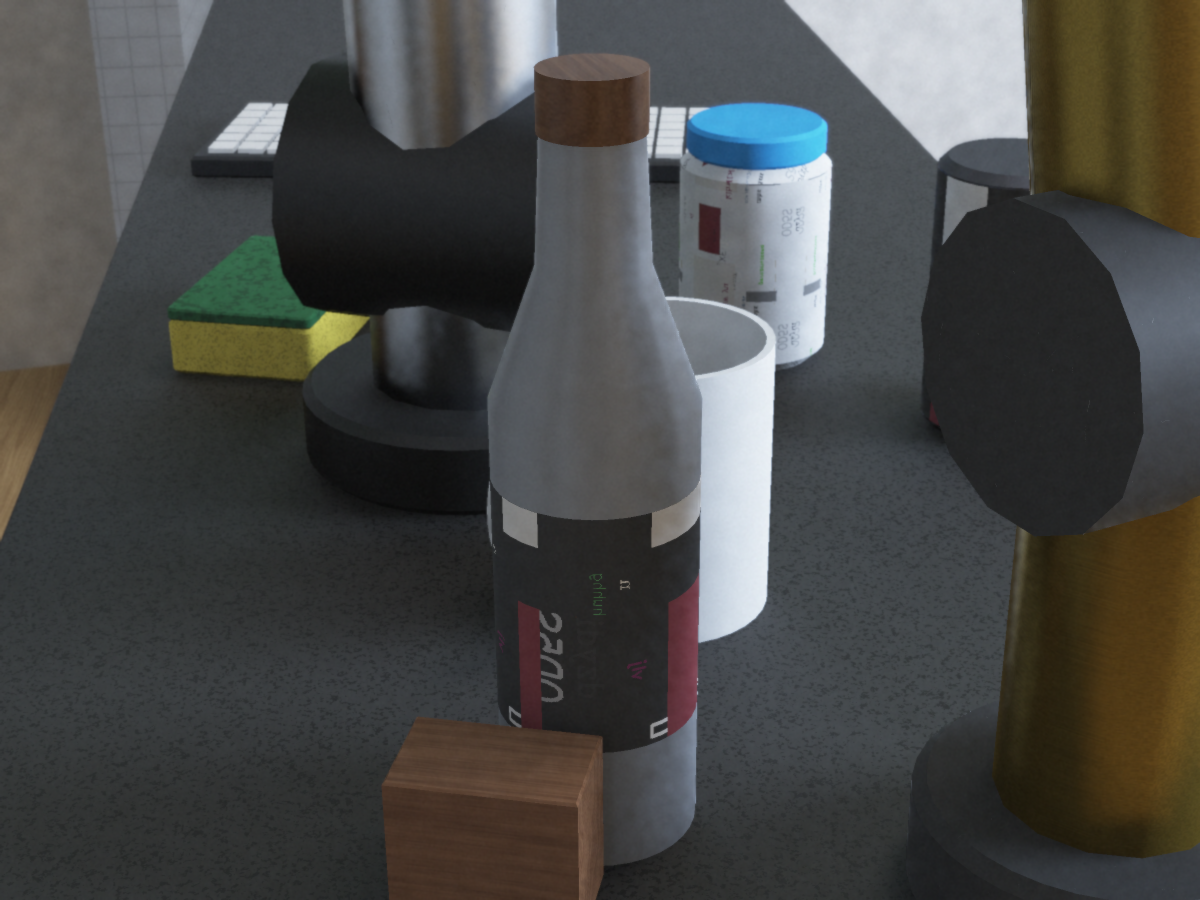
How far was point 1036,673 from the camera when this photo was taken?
0.494 m

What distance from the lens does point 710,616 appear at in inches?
26.19

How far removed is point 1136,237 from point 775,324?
1.485 ft

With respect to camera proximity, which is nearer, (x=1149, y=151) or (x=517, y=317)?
(x=1149, y=151)

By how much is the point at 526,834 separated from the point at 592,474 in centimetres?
9.9

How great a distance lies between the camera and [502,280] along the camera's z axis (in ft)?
2.374

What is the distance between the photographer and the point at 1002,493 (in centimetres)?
46.8

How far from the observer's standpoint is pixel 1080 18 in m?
0.430

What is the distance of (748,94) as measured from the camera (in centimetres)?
137.0

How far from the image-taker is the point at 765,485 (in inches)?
26.23

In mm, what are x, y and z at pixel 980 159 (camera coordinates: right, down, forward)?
(160, -122, 786)

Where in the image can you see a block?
[494,813]

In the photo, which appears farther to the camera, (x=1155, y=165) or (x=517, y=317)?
(x=517, y=317)

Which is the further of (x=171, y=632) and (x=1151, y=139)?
(x=171, y=632)

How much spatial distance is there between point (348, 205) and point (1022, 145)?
0.292 m

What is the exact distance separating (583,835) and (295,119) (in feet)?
1.148

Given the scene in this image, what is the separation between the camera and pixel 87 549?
735 millimetres

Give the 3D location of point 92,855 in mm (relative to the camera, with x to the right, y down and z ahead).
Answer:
(-152, 121, 559)

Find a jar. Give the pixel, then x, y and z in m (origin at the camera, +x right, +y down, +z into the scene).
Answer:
(758,219), at (0.073, -0.105, 0.855)
